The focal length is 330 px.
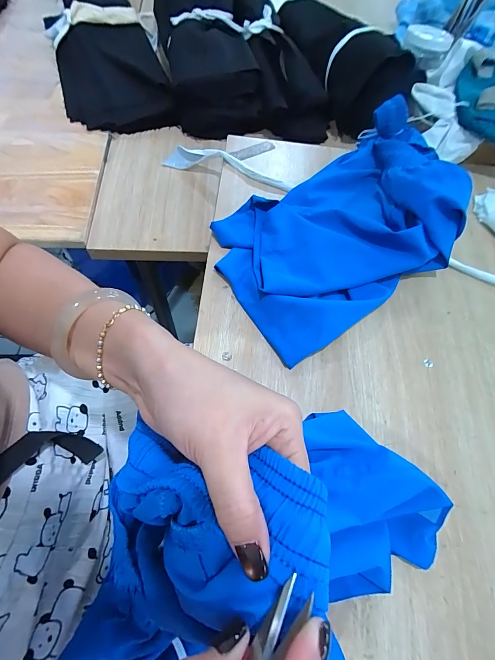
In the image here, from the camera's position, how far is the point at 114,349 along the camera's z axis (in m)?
0.199

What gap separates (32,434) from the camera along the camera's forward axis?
29.7cm

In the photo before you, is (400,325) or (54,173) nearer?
(400,325)

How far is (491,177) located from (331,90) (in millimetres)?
367

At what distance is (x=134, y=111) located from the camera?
65.4 cm

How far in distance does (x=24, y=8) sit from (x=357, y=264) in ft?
3.346

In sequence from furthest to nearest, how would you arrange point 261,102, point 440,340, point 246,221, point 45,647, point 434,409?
point 261,102 > point 246,221 > point 440,340 > point 434,409 > point 45,647

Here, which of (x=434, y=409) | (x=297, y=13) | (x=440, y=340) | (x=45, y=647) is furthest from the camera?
(x=297, y=13)

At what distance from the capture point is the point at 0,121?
607mm

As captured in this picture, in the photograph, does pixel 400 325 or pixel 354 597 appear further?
pixel 400 325

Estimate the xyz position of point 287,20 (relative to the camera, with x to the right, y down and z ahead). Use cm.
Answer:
(9.1, -70.6, 74.3)

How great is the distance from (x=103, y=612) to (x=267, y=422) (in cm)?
23.4

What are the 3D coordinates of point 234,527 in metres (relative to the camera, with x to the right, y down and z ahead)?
(-0.006, 0.085, 0.140)

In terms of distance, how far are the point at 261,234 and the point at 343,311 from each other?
162 mm

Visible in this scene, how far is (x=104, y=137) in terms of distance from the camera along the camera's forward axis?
60.8 centimetres

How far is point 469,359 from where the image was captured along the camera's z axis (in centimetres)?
42.2

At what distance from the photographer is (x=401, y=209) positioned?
1.535 ft

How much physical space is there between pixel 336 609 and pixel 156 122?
2.582 ft

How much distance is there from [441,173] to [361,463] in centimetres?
38.1

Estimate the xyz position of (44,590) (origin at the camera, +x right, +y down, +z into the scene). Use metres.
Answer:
(-0.182, 0.234, 0.292)

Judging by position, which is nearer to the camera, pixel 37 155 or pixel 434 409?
pixel 434 409

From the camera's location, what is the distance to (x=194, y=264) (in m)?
0.532

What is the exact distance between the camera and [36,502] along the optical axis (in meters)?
0.282
